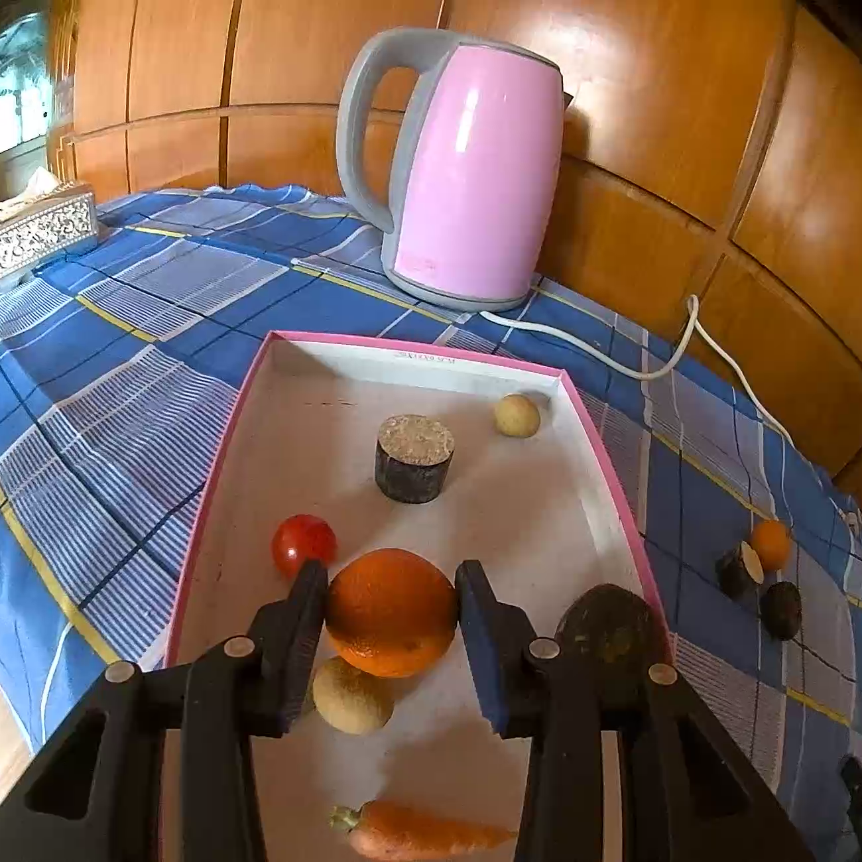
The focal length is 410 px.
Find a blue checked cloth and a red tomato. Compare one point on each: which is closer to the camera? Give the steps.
Blue checked cloth: at (81, 393), depth ≈ 20.6 cm
Red tomato: at (302, 537), depth ≈ 14.5 cm
Compare the depths: 14.5 < 20.6
Answer: red tomato
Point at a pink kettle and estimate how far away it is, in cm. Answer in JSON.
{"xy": [479, 144], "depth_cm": 22.3}
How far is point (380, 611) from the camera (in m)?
0.096
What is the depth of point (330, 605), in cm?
10.3
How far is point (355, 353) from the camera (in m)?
0.228
